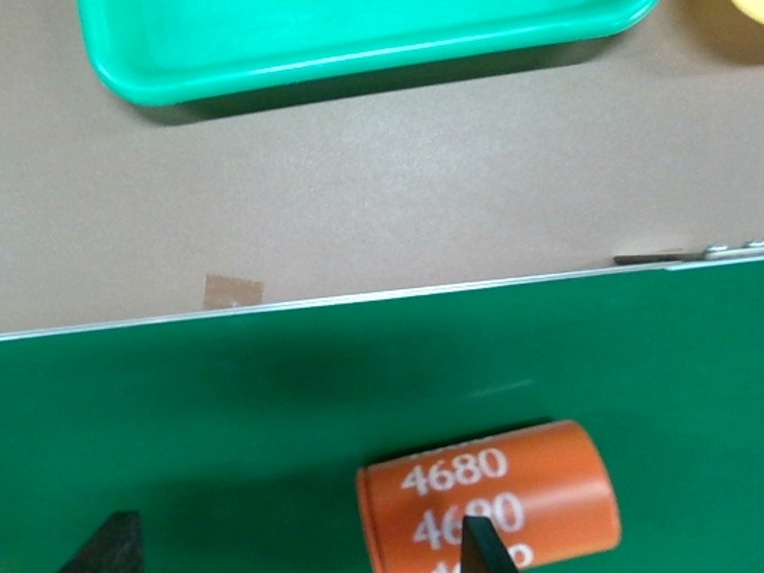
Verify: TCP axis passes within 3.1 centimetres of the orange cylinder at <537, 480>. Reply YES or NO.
NO

